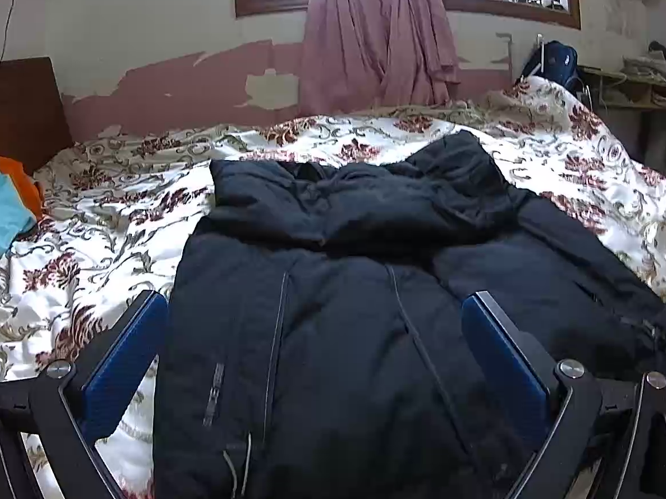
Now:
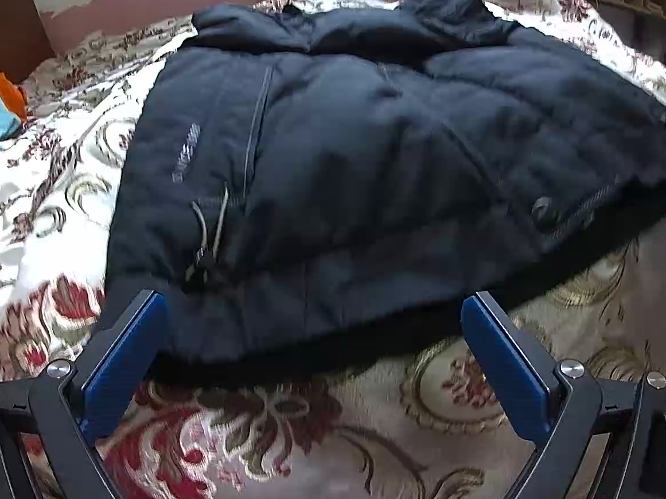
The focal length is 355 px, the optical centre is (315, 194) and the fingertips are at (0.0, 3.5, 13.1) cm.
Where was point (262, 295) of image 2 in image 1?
out of view
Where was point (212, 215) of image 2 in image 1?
[239, 463]
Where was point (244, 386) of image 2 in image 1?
out of view
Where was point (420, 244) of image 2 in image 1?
out of view
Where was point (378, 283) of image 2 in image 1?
out of view
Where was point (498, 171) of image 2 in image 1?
[472, 437]
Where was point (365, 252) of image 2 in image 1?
out of view
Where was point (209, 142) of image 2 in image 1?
[231, 384]
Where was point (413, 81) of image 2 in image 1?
[420, 295]
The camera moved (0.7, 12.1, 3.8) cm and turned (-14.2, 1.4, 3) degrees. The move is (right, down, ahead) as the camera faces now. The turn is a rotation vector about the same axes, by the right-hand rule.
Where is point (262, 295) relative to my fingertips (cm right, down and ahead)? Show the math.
In image 1: out of view, so can't triangulate
Estimated depth ≈ 15.2 cm
Right of the camera ≈ -2.4 cm
Down from the camera ≈ 4.5 cm
From the fingertips = (right, down, depth) − fingertips = (-2.4, 4.5, 15.2) − (0.0, 3.5, 13.1) = (-2.4, 1.0, 2.1) cm
If I closed now, would that point be between the fingertips? no
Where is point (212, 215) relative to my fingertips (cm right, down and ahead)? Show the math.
In image 1: (239, 463)
Lens distortion: too large to triangulate
Estimated depth ≈ 18.1 cm
Right of the camera ≈ -5.4 cm
Down from the camera ≈ 1.1 cm
From the fingertips = (right, down, depth) − fingertips = (-5.4, 1.1, 18.1) − (0.0, 3.5, 13.1) = (-5.4, -2.4, 5.0) cm
If I closed now, would that point be between the fingertips? no
